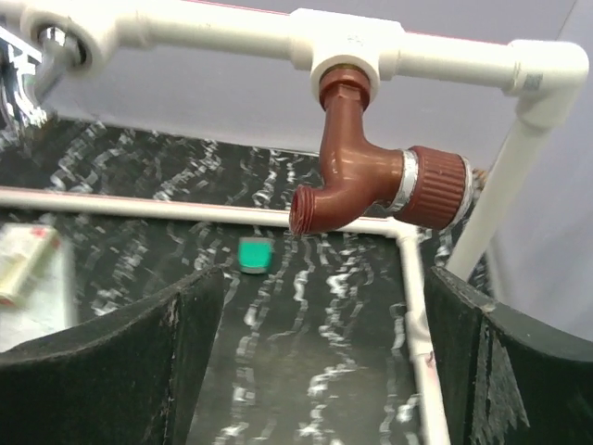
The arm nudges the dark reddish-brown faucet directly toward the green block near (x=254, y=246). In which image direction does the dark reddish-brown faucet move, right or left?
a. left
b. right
a
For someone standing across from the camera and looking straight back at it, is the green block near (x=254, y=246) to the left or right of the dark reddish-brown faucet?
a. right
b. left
a
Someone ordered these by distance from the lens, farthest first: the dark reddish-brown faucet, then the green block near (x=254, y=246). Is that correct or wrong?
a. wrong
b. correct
a
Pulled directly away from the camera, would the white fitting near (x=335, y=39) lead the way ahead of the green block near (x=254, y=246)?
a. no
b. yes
a
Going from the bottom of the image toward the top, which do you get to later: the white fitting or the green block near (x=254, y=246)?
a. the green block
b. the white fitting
b
